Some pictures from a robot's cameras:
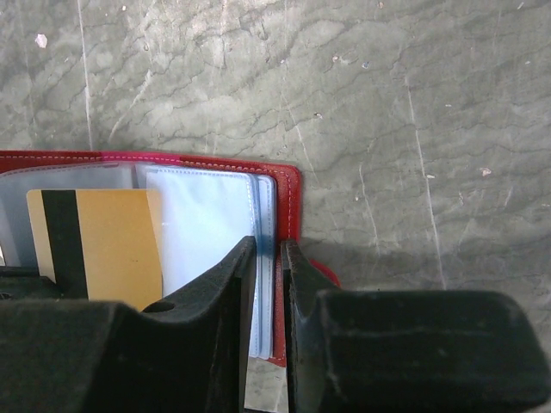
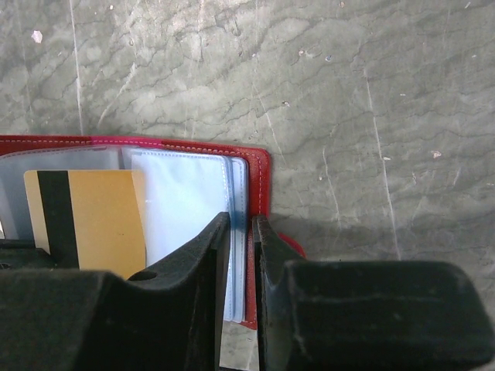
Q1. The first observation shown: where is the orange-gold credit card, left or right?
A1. left

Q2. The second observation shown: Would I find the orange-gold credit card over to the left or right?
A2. left

